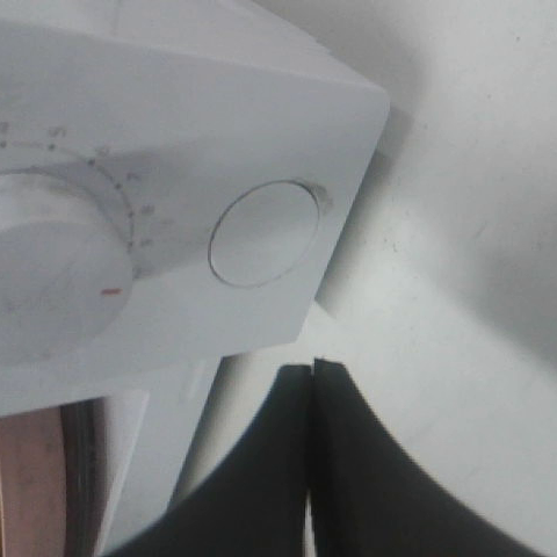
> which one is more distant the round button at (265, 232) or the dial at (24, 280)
round button
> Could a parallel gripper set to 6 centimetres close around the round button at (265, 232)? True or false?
True
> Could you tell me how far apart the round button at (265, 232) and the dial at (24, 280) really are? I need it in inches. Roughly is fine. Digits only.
3
